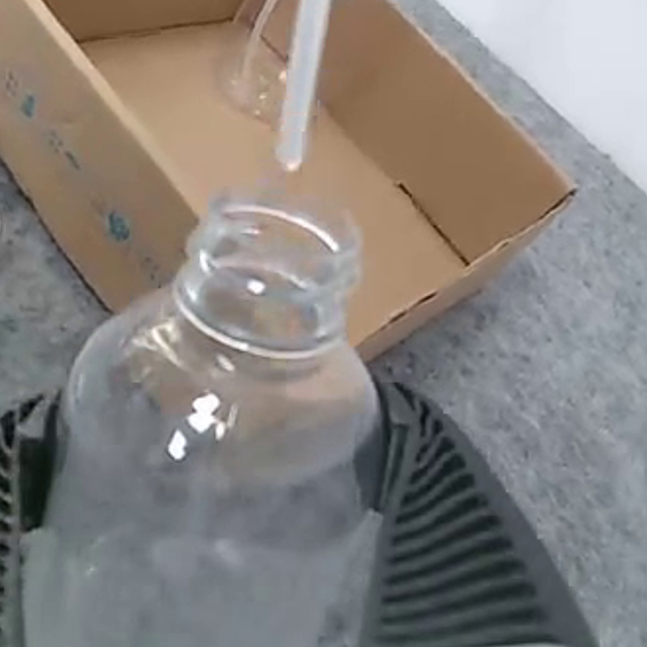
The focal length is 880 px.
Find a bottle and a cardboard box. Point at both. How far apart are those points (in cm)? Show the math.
Bottle: pixel (204, 530), depth ≈ 11.1 cm
Cardboard box: pixel (91, 28), depth ≈ 33.4 cm
Difference in the image plane ≈ 12.5 cm
Depth difference = 33.4 − 11.1 = 22.3 cm
Total distance = √(difference in the image plane² + depth difference²) = √(12.5² + 22.3²) = 25.6 cm
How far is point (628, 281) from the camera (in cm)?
42.5
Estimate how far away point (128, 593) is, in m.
0.115
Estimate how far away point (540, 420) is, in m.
0.332
